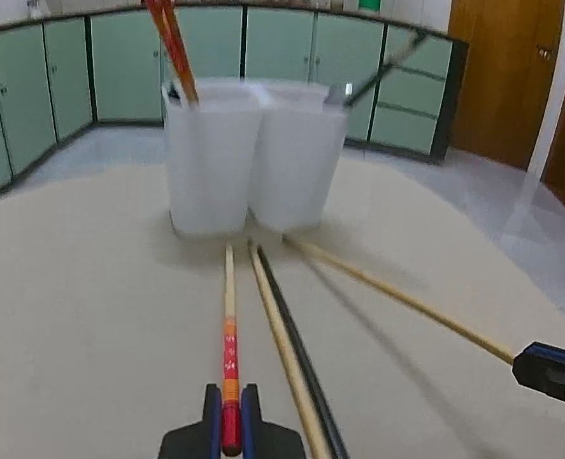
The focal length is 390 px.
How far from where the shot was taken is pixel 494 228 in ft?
5.349

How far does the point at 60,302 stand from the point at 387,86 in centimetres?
209.3

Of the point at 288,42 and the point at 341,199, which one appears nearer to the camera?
the point at 341,199

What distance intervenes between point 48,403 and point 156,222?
201mm

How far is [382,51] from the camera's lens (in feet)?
6.284

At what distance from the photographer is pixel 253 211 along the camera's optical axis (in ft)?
1.187

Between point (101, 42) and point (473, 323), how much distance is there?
2.429 m

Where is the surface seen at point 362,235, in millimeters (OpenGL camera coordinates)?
(76, -5, -369)

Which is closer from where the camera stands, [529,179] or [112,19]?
[112,19]

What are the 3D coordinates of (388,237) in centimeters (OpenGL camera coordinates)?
(10.4, -0.6, -37.4)

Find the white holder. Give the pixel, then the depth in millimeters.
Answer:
(244, 158), 305 millimeters

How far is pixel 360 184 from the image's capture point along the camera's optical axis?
46.3cm

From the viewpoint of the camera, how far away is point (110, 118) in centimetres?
226.7

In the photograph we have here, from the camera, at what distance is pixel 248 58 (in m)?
2.027

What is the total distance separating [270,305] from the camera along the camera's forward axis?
26.7 centimetres

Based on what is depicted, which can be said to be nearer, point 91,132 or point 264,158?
point 264,158

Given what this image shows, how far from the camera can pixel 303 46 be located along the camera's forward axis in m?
1.959

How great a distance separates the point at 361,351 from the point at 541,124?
3.104 m
